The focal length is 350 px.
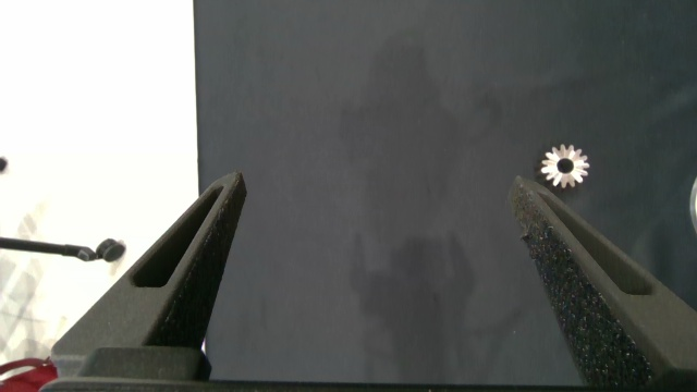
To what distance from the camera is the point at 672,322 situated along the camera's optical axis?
0.232 feet

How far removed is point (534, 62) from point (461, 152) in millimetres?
126

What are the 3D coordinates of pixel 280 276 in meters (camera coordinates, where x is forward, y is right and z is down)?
(0.421, -0.081, 0.096)

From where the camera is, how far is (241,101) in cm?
45.0

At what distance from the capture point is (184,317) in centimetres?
7.7

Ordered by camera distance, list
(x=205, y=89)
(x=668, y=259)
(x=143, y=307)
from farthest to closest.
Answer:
(x=205, y=89) → (x=668, y=259) → (x=143, y=307)

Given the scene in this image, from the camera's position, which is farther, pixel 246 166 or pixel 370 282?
pixel 246 166

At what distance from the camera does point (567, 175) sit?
34.2cm

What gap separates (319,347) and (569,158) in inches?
13.07

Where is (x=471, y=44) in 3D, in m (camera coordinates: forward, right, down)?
(0.399, 0.139, -0.172)

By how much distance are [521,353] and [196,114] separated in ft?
1.550

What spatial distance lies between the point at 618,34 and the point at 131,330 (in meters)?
0.484

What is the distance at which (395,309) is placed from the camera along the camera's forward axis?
391mm

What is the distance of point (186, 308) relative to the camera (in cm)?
7.8

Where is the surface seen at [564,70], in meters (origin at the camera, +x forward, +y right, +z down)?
(0.375, 0.232, -0.134)

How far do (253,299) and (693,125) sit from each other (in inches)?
19.69

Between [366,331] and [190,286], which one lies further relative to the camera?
[366,331]

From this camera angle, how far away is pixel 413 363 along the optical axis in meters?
0.382

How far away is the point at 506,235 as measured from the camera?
37.3 centimetres

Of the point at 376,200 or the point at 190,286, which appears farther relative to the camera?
the point at 376,200

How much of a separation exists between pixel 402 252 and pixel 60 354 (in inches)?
13.89

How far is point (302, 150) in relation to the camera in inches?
16.86

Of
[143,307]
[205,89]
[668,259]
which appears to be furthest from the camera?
[205,89]
